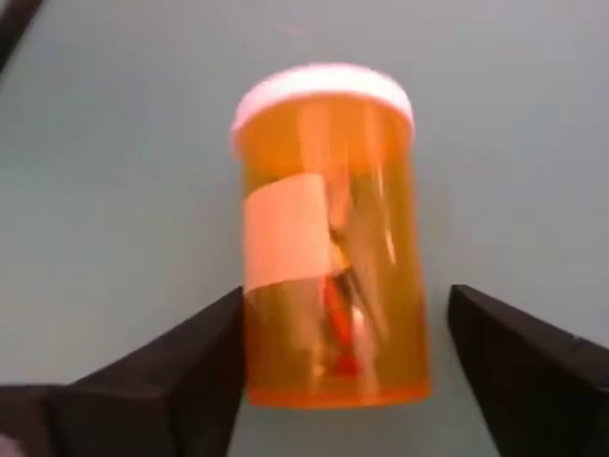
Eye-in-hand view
Estimate the real-world distance between the surface at (x=590, y=144) and the surface at (x=457, y=300).
Straight line: 7.9 centimeters.

quick q: the orange bottle at (x=333, y=241) under 5 centimeters from the cam? True or false?
False.

Which is the closer of the two, the surface at (x=102, y=206) or the surface at (x=555, y=401)?
It looks like the surface at (x=555, y=401) is nearer.

What's the depth of the surface at (x=406, y=321) in this frame?
It's roughly 8.4 centimeters from the lens.

The orange bottle at (x=333, y=241) is how far from the surface at (x=406, y=321)?
The distance is about 2.2 centimeters.

The surface at (x=211, y=69) or the surface at (x=457, y=300): which one is nearer the camera?
the surface at (x=457, y=300)

How much is the distance from the surface at (x=102, y=206) to the surface at (x=497, y=257)?
Roughly 12.0 centimeters in a straight line.

How much distance separates the camera from the surface at (x=497, y=257)?
I'd say 11.9 centimeters.

